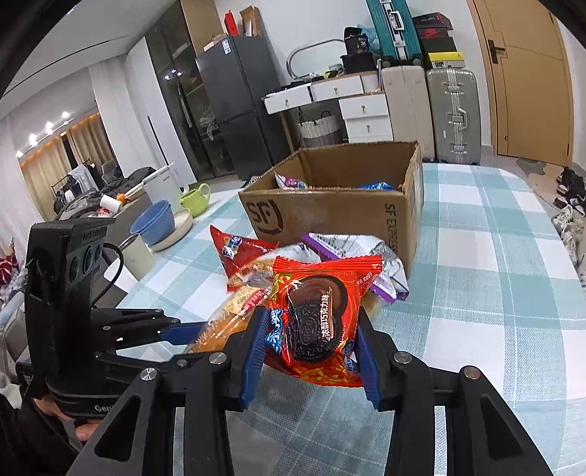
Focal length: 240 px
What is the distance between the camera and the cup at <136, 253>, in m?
0.60 m

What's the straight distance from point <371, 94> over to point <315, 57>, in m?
0.98 m

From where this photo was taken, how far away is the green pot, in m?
0.97 m

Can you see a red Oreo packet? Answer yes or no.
yes

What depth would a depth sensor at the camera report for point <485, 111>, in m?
1.71 m

